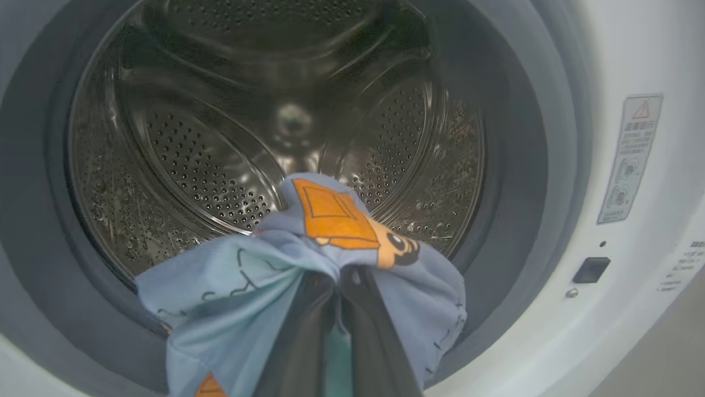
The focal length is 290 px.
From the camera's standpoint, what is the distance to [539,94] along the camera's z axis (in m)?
0.128

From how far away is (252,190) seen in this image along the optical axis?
1.540 feet

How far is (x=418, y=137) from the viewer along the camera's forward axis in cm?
48.4

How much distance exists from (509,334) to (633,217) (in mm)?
117

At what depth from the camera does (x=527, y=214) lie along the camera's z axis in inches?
7.06

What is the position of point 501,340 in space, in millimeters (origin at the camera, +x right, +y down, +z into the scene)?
(115, 110, 231)

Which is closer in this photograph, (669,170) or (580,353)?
(669,170)

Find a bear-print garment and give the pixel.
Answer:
(233,283)

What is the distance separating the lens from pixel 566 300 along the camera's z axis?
8.62 inches

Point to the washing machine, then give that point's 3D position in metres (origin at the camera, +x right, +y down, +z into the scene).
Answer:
(560,320), at (0.160, 0.094, 0.230)

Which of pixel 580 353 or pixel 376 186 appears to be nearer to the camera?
pixel 580 353

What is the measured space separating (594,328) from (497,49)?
23.1cm

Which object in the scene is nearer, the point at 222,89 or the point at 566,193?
the point at 566,193

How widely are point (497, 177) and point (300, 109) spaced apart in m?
0.310

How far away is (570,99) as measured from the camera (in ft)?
0.428

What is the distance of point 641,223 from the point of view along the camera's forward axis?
0.618ft

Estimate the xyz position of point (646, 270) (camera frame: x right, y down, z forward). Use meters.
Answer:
(0.200, 0.049, 0.198)

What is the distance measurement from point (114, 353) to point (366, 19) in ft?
1.334

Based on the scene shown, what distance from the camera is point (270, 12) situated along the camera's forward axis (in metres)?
0.339
